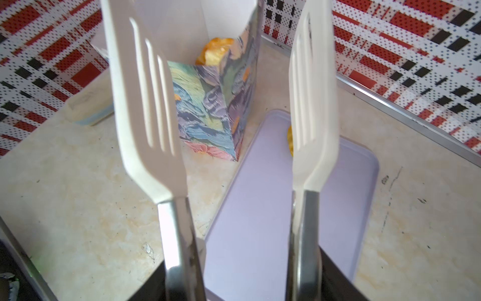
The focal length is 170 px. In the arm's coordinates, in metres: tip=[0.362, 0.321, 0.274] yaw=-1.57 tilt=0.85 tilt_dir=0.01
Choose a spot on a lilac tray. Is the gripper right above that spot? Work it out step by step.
Lilac tray: pixel (248, 235)
Spot straight below the gripper: (242, 226)
Offset right in the picture ~ 0.011 m
Offset up in the picture ~ -0.015 m
Picture right, in the arm's axes = (cos(yaw), sin(yaw)) = (cos(-1.57), sin(-1.57)) = (0.001, -1.000)
Picture up, in the arm's axes = (-sin(yaw), cos(yaw)) = (1.000, 0.001)
Move = offset right * picture right + offset up * picture up = 0.011 * (0.001, -1.000) + (-0.015) * (1.000, 0.001) = (-0.015, -0.011) m
Goal = tip + move = (0.362, 0.321) + (-0.015, -0.011) = (0.347, 0.310) m
Distance to move = sqrt((-0.015)**2 + (-0.011)**2) = 0.019 m
Lined up (within 0.02 m)? 0.019 < 0.02, so yes
